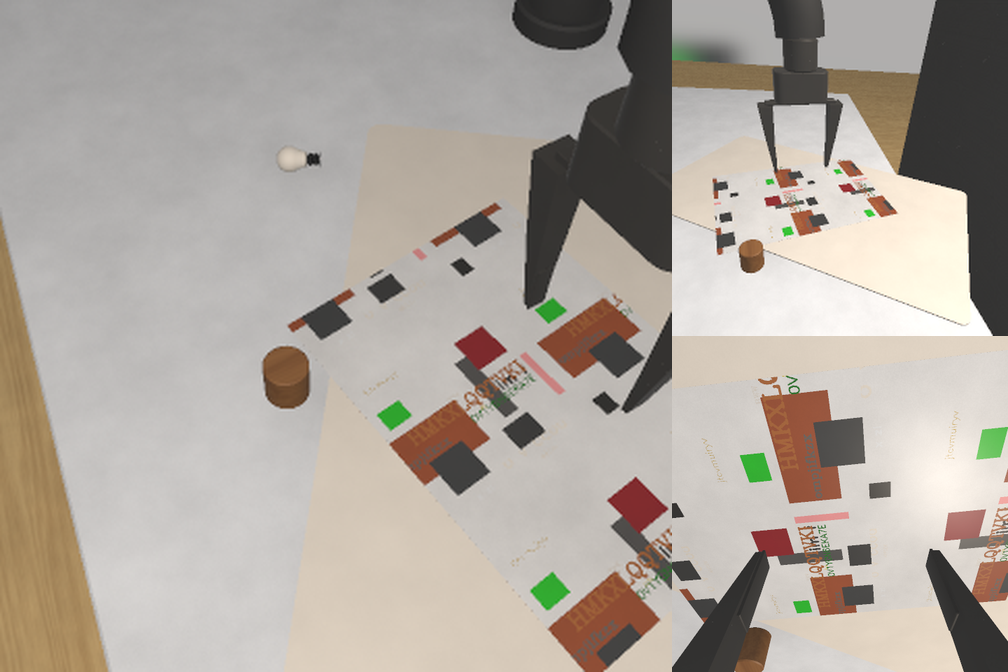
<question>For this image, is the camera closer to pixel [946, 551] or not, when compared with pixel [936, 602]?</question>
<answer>yes</answer>
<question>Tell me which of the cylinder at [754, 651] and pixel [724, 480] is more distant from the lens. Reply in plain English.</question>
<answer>Ranking the cylinder at [754, 651] and pixel [724, 480] by depth, the farther comes out as the cylinder at [754, 651].</answer>
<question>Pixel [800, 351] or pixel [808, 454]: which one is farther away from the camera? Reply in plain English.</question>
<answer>Looking at pixel [800, 351] and pixel [808, 454], the one further back is pixel [808, 454].</answer>
